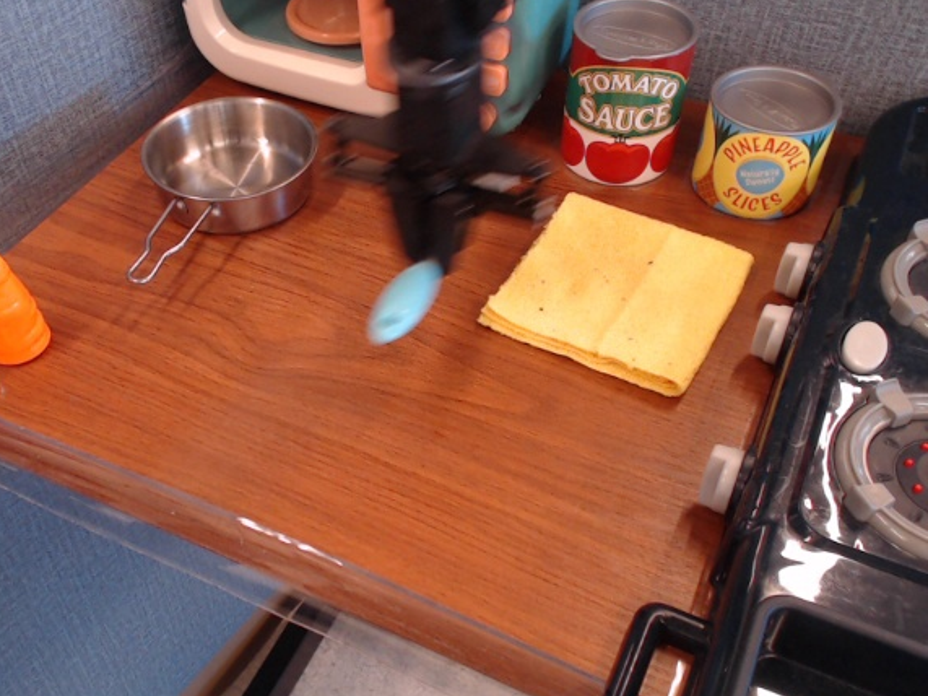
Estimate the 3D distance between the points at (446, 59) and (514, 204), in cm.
7.4
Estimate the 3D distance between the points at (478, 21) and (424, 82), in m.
0.030
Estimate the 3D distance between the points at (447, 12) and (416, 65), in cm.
2.7
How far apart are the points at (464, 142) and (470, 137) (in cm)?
0.9
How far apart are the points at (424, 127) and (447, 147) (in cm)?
1.2
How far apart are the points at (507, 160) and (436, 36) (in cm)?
6.5
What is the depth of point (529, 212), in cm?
42.5
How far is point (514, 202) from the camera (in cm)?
42.5
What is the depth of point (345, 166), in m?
0.448
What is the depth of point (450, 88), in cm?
38.7
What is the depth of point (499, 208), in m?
0.430
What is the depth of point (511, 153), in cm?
41.8
